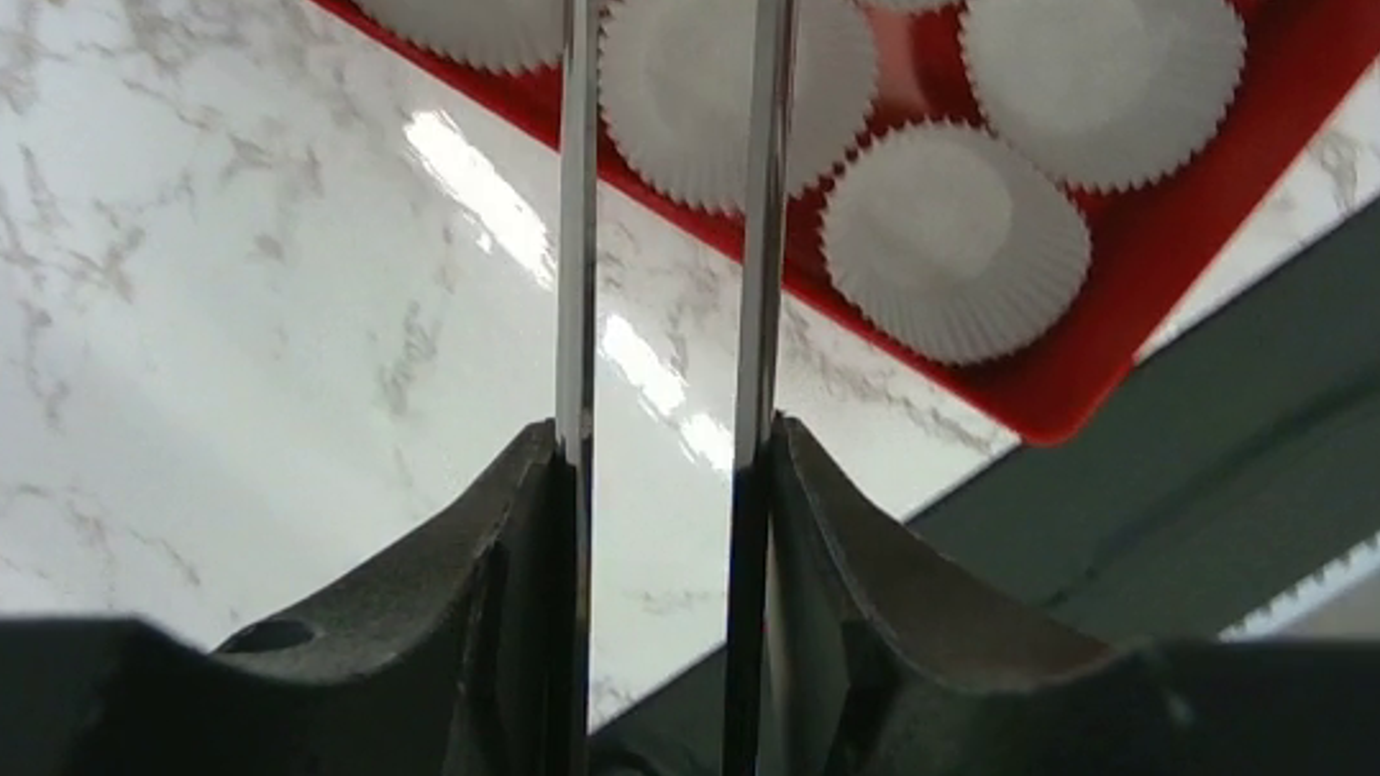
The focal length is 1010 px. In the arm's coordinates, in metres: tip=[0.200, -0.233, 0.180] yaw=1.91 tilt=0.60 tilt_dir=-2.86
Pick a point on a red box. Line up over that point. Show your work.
Red box: at (1314, 37)
Where the gripper would land: (648, 219)
Offset right in the image ≈ 0.178 m
Offset up in the image ≈ 0.055 m
Image right, in the arm's axes = (cos(yaw), sin(yaw)) = (cos(1.91), sin(1.91)) = (-0.333, 0.943)
Image up, in the arm's axes = (-sin(yaw), cos(yaw)) = (-0.943, -0.333)
Move = offset right · image right + offset up · image up = 0.178 · (-0.333, 0.943) + 0.055 · (-0.943, -0.333) = (-0.111, 0.150) m
Target = tip + move = (0.200, -0.233) + (-0.111, 0.150) = (0.089, -0.083) m
Length of the move = √((-0.111)² + 0.150²) = 0.187 m
Lined up before the move (within 0.02 m)? 0.187 ≥ 0.02, so no
